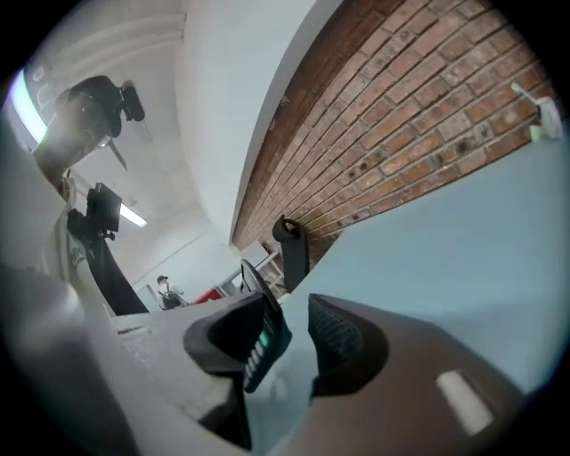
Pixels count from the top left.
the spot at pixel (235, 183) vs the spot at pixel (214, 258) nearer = the spot at pixel (235, 183)
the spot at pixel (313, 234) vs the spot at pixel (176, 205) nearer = the spot at pixel (313, 234)
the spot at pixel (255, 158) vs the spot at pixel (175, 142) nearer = the spot at pixel (255, 158)
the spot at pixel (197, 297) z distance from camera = 280 cm
